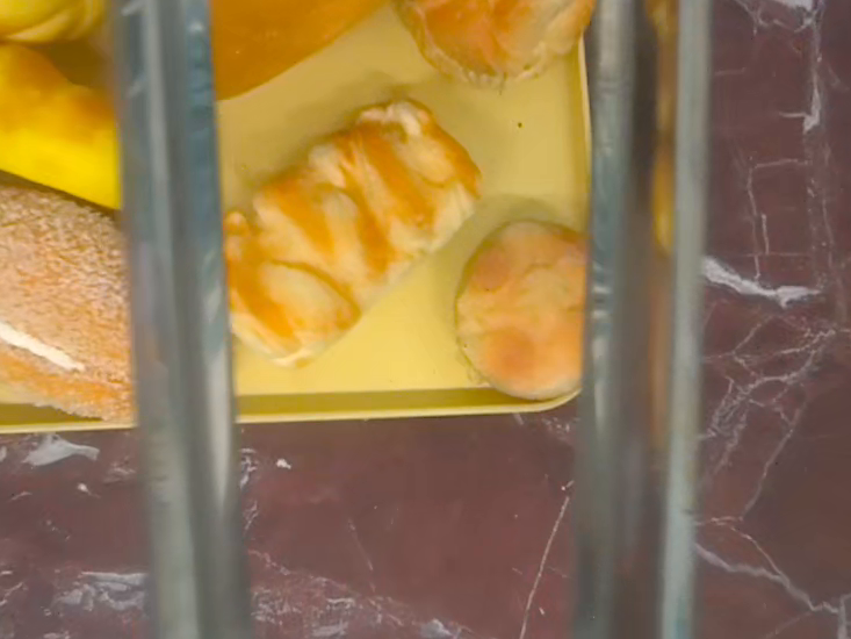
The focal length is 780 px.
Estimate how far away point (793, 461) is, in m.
0.35
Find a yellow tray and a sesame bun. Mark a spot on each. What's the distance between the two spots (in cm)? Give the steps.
Yellow tray: at (395, 368), depth ≈ 32.4 cm
Sesame bun: at (16, 252), depth ≈ 25.7 cm
Difference across the image ≈ 12.8 cm
Depth difference = 32.4 − 25.7 = 6.7 cm
Total distance = √(difference across the image² + depth difference²) = √(12.8² + 6.7²) = 14.4 cm
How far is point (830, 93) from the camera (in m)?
0.39
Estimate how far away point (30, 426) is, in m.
0.28
